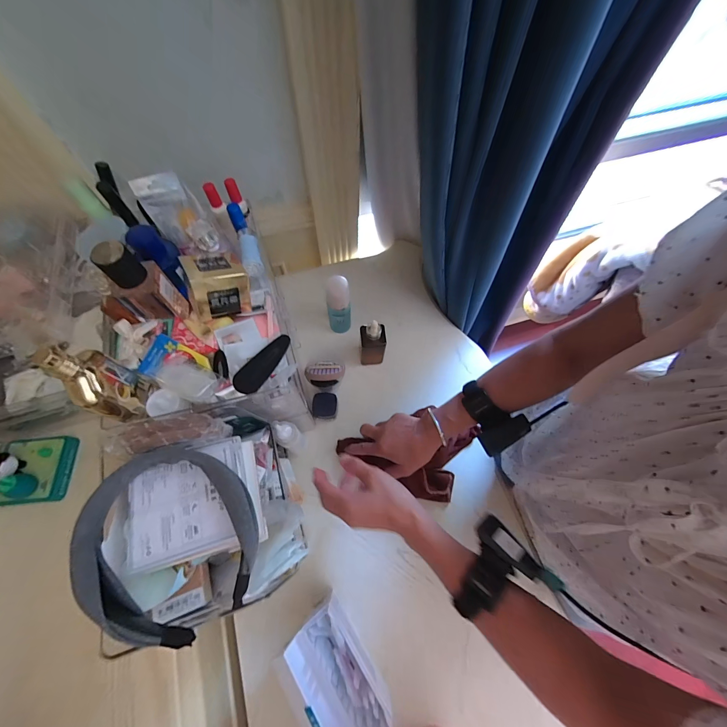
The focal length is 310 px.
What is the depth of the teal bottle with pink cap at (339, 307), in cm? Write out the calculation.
Edges: (336, 275), (340, 333)
Physical span ≈ 11.3 cm
Apparent span = √((340 - 336)² + (333 - 275)²) = 58 px
Depth = focal length × physical span / apparent span = 310 × 11.3 / 58 = 60.4 cm
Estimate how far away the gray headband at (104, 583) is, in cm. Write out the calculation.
Edges: (172, 444), (172, 648)
Physical span ≈ 17.5 cm
Apparent span = 648 - 444 = 204 px
Depth = focal length × physical span / apparent span = 310 × 17.5 / 204 = 26.6 cm
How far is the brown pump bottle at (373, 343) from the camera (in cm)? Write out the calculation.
Edges: (373, 320), (373, 365)
Physical span ≈ 8.5 cm
Apparent span = 365 - 320 = 45 px
Depth = focal length × physical span / apparent span = 310 × 8.5 / 45 = 58.6 cm
